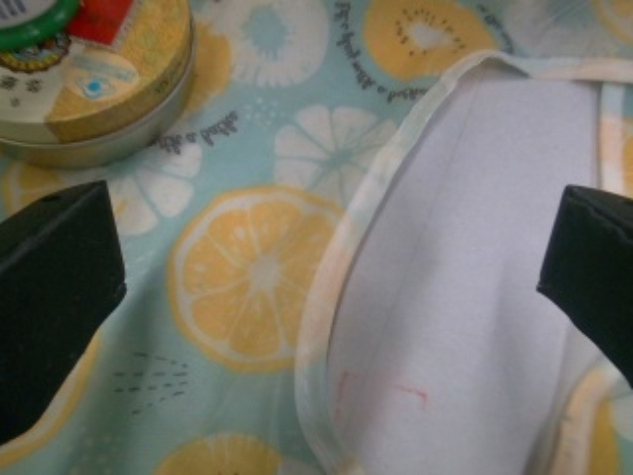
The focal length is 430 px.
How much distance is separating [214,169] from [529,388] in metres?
0.108

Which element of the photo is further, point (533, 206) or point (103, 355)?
point (533, 206)

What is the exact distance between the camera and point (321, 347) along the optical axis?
0.106 m

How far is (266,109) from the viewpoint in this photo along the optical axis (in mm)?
134

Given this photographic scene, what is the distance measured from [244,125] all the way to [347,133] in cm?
3.2

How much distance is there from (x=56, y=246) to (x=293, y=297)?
0.195ft

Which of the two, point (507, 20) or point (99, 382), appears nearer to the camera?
point (99, 382)

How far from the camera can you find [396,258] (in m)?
0.125

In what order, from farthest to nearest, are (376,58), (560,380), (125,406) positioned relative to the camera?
(376,58) > (560,380) > (125,406)

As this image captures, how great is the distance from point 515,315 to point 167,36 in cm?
12.4

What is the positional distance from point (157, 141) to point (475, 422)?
118 millimetres

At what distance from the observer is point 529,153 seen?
14.6cm

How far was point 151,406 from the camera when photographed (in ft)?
0.331

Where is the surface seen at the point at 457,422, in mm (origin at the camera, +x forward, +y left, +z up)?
(114, -37, -49)

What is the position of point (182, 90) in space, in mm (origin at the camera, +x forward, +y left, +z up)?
(120, 38, 42)

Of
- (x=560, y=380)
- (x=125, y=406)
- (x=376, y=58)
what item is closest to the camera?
(x=125, y=406)

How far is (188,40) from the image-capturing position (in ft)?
0.384

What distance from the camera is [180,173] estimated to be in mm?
123

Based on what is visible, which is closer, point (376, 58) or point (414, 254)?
point (414, 254)

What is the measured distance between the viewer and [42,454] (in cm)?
9.4

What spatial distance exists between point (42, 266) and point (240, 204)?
0.214 feet

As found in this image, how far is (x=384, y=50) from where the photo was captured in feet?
0.495

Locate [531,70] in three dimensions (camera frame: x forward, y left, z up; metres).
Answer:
(0.158, -0.078, 0.061)
